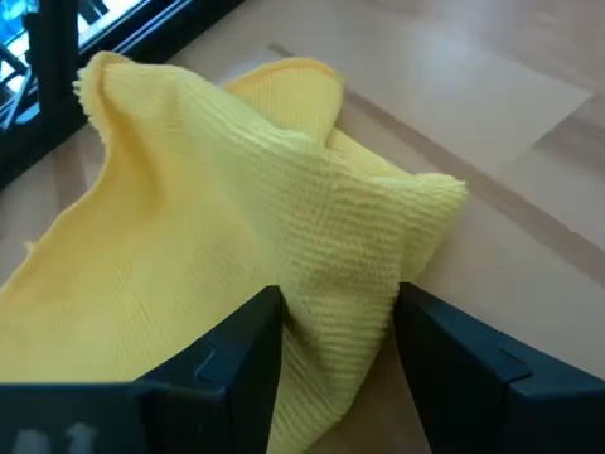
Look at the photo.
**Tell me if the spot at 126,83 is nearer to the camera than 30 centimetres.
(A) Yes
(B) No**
(A)

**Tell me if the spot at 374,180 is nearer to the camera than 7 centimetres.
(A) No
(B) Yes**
(A)

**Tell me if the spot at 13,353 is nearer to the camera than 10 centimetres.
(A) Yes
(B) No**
(B)

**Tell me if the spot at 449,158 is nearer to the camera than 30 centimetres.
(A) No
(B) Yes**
(B)

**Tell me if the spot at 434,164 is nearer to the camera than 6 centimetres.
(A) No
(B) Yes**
(A)

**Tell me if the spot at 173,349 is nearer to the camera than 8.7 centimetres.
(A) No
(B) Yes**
(A)

